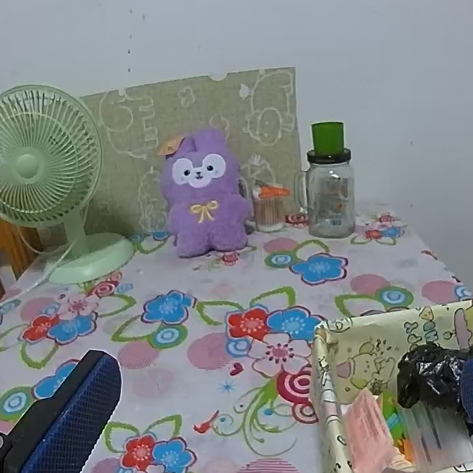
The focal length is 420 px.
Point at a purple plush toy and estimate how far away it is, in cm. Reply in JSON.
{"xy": [203, 195], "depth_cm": 66.5}
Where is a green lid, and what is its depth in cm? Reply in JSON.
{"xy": [328, 138], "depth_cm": 64.5}
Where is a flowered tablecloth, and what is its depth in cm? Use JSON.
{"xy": [191, 383], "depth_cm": 39.8}
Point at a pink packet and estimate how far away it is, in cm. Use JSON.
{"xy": [369, 431], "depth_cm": 26.9}
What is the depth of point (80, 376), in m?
0.090
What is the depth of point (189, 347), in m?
0.456
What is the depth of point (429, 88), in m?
0.763
